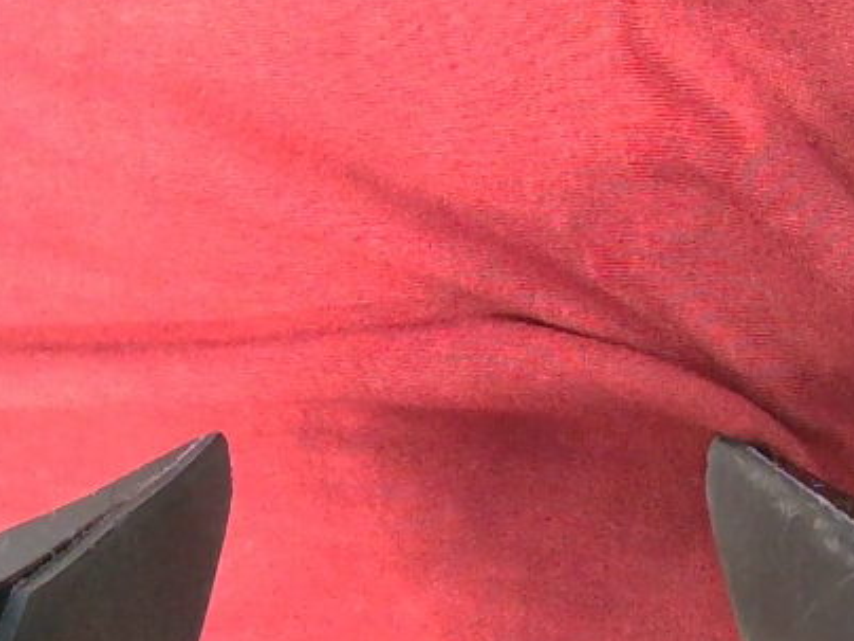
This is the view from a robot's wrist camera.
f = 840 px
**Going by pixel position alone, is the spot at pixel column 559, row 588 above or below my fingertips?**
Below.

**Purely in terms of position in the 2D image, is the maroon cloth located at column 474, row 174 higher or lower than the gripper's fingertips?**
Higher.

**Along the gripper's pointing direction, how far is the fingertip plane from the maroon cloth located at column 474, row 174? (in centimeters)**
4.6 cm.

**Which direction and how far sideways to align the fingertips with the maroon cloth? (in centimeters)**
Right 0.1 cm.

